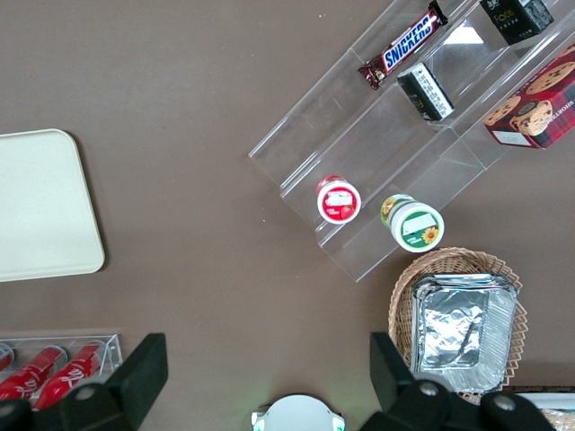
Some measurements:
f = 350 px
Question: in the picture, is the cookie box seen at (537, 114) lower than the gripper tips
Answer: No.

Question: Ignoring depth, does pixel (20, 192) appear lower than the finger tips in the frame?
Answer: No.

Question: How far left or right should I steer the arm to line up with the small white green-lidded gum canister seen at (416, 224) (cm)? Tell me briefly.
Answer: Roughly 15 cm right.

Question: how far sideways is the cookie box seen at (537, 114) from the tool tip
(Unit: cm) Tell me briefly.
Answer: Should be 26 cm right.

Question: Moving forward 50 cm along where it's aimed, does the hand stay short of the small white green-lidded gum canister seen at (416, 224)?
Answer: no

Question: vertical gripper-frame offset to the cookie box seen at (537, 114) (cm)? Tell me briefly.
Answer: Move 13 cm up.

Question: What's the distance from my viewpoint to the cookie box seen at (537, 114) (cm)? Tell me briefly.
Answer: Close to 35 cm.

